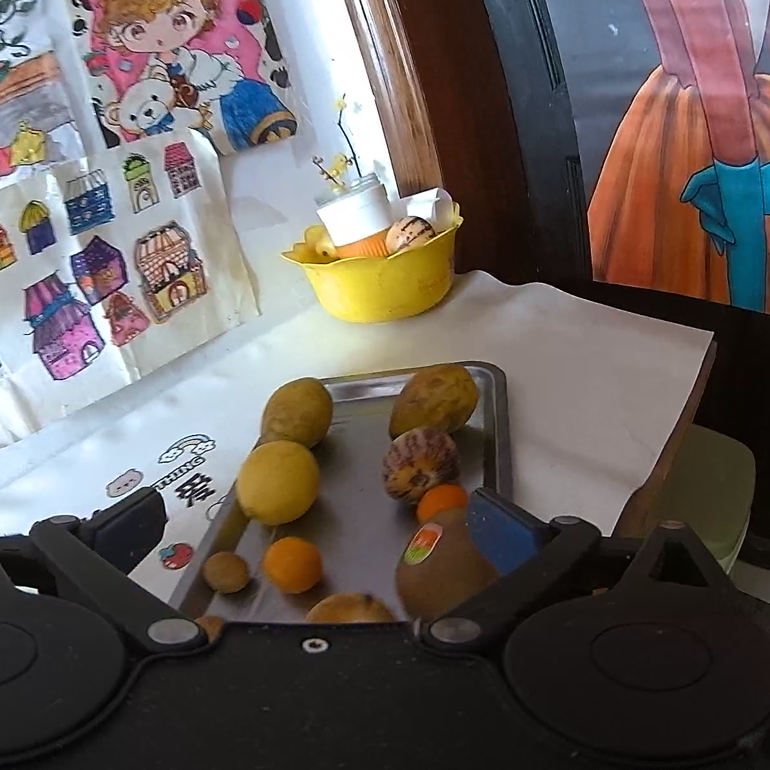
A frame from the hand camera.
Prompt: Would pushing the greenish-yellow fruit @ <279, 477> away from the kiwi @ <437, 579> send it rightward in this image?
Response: no

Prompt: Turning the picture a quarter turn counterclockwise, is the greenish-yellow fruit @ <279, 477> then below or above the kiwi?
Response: below

